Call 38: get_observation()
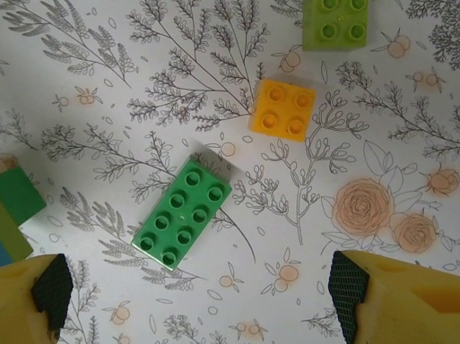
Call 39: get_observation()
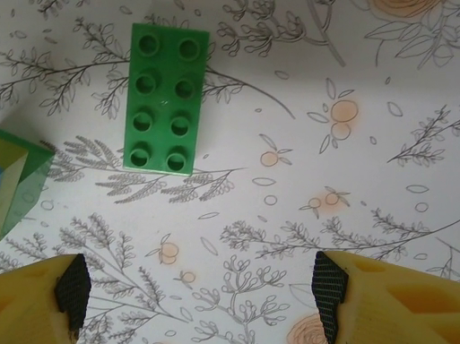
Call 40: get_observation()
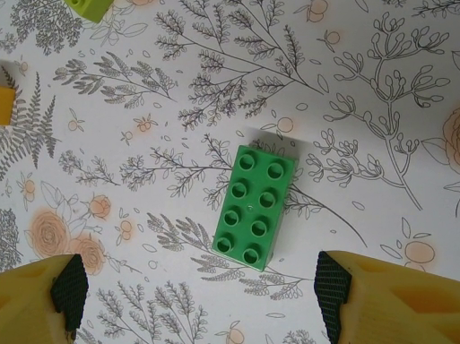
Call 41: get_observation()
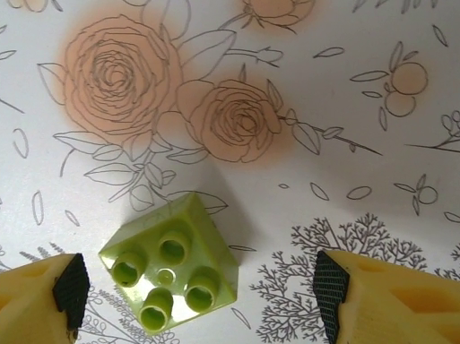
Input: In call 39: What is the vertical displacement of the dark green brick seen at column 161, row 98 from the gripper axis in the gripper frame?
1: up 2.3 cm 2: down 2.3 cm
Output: 1
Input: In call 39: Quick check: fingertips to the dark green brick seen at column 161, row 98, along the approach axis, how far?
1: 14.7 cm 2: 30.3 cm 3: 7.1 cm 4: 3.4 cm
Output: 3
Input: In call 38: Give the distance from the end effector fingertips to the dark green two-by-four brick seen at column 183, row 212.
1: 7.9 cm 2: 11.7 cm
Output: 2
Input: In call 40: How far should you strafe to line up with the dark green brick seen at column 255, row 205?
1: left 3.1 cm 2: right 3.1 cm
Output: 2
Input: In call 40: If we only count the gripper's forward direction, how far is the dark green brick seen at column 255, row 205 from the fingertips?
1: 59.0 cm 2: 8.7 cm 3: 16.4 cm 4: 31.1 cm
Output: 2
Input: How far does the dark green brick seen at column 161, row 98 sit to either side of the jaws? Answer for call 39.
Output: Left 1.6 cm
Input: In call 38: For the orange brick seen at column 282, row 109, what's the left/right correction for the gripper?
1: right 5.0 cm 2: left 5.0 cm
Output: 1
